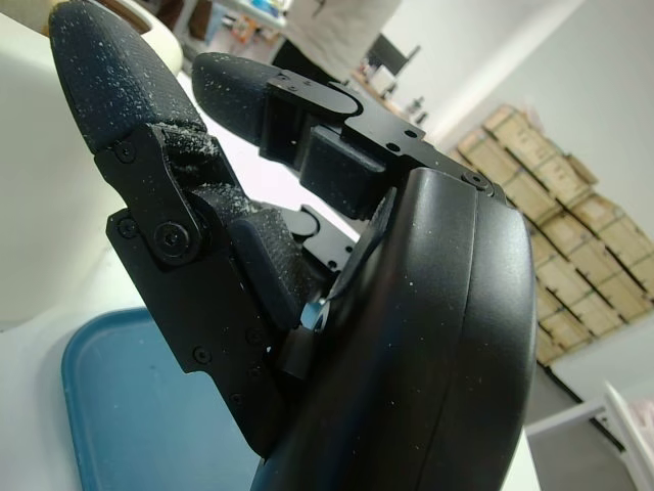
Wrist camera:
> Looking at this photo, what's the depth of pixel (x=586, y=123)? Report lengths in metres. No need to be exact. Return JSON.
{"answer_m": 2.4}
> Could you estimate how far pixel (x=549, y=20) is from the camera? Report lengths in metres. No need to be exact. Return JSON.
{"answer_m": 2.3}
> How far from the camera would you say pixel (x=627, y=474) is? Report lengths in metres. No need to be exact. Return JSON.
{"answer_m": 2.6}
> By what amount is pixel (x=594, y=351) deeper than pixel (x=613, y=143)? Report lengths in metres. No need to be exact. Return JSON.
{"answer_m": 0.5}
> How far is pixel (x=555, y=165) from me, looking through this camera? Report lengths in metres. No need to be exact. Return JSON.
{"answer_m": 2.5}
